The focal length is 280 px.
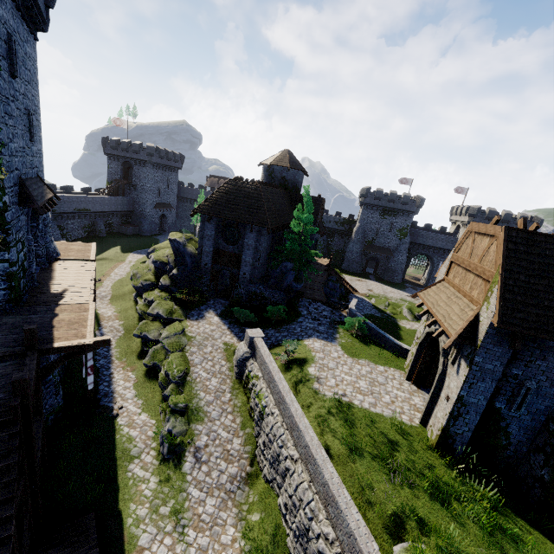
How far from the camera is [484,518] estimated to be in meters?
8.80

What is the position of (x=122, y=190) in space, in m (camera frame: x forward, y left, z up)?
(54.03, 30.14, 16.80)

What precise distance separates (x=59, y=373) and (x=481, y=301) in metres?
22.1

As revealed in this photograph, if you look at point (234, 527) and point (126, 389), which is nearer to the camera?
point (234, 527)

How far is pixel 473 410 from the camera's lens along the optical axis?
412 inches

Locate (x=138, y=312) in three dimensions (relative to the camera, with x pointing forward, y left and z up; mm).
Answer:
(23000, 11536, -2983)

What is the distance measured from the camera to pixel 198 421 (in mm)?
14789

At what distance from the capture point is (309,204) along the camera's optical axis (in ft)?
80.0

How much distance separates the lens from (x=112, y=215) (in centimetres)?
5225

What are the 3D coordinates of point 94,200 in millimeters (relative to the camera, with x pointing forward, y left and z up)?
(47375, 31164, 13102)

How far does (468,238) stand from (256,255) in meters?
15.5

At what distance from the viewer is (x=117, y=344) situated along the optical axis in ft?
69.4

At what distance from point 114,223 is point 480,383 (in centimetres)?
5967

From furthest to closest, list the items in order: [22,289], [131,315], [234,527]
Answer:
[131,315], [22,289], [234,527]

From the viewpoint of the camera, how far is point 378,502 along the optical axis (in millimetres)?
9125

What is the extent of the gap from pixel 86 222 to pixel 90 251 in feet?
104

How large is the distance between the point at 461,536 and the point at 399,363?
965cm

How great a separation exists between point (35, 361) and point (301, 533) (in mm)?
11124

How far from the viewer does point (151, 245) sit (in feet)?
160

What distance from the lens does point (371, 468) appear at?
10.1m

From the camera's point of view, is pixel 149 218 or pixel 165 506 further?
pixel 149 218

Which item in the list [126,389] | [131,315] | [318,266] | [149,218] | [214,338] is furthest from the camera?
[149,218]

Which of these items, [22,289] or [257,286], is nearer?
[22,289]
